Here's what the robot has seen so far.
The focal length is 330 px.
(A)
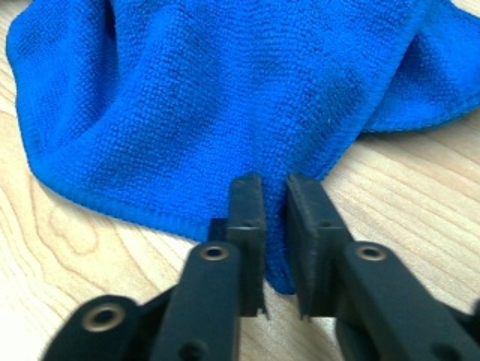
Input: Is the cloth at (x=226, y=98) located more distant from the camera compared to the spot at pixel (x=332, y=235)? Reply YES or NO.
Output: YES
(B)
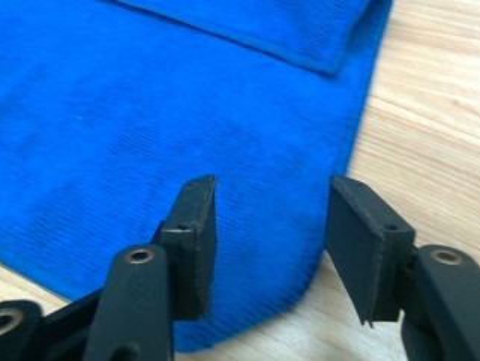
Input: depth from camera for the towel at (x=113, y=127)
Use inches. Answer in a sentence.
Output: The camera sees the towel at (x=113, y=127) at a depth of 6.1 inches.
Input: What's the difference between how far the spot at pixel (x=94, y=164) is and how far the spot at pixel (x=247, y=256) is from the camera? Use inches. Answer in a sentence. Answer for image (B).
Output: The spot at pixel (x=94, y=164) sits deeper in the scene than the spot at pixel (x=247, y=256), by 1.8 inches.
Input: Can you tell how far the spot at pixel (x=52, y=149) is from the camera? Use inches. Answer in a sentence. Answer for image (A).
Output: The camera is separated from the spot at pixel (x=52, y=149) by 4.3 inches.
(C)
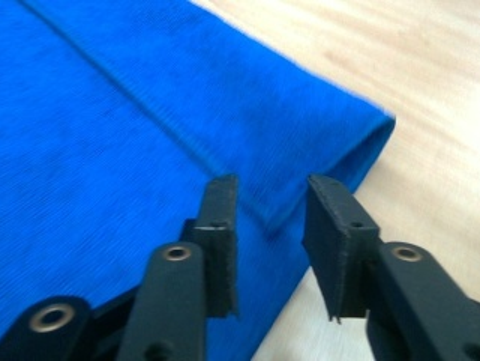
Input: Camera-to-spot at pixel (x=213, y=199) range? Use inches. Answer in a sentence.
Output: Seen from the camera, the spot at pixel (x=213, y=199) lies at a depth of 3.4 inches.
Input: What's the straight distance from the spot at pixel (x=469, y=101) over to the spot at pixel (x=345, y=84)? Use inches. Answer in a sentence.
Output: From the spot at pixel (x=469, y=101) to the spot at pixel (x=345, y=84) it is 2.9 inches.
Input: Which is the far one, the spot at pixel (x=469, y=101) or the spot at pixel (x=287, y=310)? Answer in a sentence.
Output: Out of the spot at pixel (x=469, y=101) and the spot at pixel (x=287, y=310), the one further from the camera is the spot at pixel (x=469, y=101).
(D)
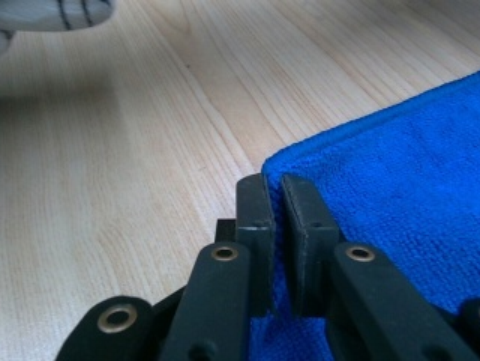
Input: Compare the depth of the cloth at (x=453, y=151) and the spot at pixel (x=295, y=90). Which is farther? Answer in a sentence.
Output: Looking at the cloth at (x=453, y=151) and the spot at pixel (x=295, y=90), the one further back is the spot at pixel (x=295, y=90).
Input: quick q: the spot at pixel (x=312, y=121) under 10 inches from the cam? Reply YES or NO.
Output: YES
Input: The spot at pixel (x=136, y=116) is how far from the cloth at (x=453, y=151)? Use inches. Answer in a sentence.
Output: Measured point to point, the cloth at (x=453, y=151) and the spot at pixel (x=136, y=116) are 5.3 inches apart.
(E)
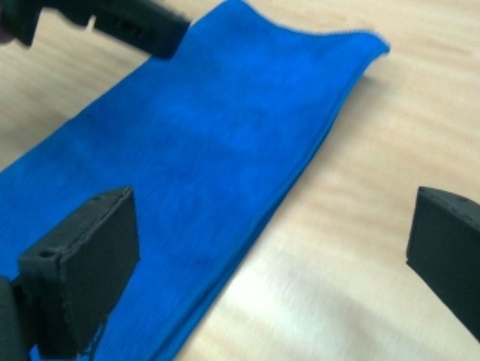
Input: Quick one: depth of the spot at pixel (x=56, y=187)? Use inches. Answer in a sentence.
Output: In camera coordinates, the spot at pixel (x=56, y=187) has a depth of 7.6 inches.
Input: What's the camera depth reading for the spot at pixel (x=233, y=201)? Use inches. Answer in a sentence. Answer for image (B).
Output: From where the picture was taken, the spot at pixel (x=233, y=201) is about 4.7 inches away.
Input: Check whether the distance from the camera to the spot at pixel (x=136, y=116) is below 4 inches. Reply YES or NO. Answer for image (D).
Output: NO
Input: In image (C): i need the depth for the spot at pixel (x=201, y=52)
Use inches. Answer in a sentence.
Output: The depth at the spot at pixel (x=201, y=52) is 7.1 inches.
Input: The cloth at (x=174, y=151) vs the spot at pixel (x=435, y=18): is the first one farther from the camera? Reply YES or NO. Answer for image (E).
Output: NO
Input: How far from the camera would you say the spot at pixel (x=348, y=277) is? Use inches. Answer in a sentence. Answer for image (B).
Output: The camera is separated from the spot at pixel (x=348, y=277) by 3.2 inches.
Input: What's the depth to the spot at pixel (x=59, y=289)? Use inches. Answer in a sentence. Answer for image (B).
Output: Seen from the camera, the spot at pixel (x=59, y=289) lies at a depth of 4.1 inches.
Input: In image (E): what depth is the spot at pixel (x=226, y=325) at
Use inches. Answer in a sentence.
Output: The distance between the lens and the spot at pixel (x=226, y=325) is 5.6 inches.
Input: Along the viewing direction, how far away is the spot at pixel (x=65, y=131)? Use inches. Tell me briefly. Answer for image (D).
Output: The depth of the spot at pixel (x=65, y=131) is 6.2 inches.
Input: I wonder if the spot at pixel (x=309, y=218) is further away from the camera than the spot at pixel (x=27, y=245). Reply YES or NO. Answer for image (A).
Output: NO
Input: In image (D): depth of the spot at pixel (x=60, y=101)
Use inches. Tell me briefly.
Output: The spot at pixel (x=60, y=101) sits 6.6 inches from the camera.
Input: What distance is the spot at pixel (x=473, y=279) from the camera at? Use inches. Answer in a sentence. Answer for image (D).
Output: The spot at pixel (x=473, y=279) has a depth from the camera of 3.5 inches.
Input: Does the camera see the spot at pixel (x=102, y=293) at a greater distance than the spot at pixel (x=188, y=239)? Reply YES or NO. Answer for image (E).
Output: NO
